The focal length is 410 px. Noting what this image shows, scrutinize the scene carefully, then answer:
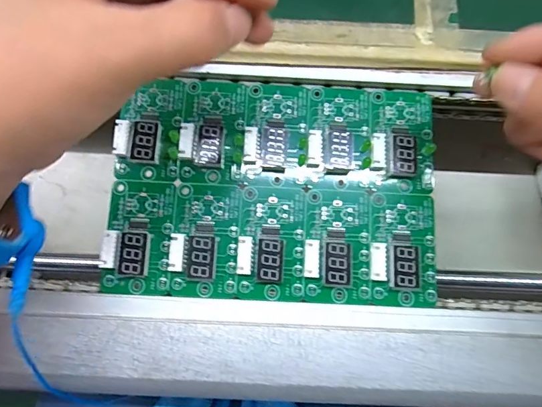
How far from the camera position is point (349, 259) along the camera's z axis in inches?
8.84

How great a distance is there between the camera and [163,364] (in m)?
0.21

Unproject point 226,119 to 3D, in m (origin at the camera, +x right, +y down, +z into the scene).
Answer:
(-0.026, -0.049, 0.241)

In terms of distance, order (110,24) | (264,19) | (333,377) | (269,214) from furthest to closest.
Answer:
1. (269,214)
2. (333,377)
3. (264,19)
4. (110,24)

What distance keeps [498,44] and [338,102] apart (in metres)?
0.09

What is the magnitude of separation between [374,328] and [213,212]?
0.348 feet

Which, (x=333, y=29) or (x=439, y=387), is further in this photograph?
(x=333, y=29)

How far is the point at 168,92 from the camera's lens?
24.4 centimetres

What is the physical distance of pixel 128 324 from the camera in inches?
8.42

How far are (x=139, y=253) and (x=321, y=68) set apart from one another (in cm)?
14.8

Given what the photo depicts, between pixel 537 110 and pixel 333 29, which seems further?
pixel 333 29

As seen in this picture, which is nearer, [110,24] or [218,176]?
[110,24]

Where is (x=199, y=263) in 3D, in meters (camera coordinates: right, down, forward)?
(-0.038, 0.032, 0.222)

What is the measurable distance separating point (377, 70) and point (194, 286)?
164 millimetres

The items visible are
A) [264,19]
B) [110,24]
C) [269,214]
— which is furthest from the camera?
[269,214]

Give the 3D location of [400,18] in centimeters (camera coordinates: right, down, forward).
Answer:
(7.6, -10.9, 24.2)

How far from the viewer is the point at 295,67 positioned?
0.24 m

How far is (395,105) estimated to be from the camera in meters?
0.25

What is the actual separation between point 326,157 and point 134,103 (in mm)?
116

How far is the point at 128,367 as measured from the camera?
212 millimetres

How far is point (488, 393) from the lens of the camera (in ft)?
0.70

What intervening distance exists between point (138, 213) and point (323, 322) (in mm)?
117

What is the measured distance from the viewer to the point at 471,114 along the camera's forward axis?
0.28 metres
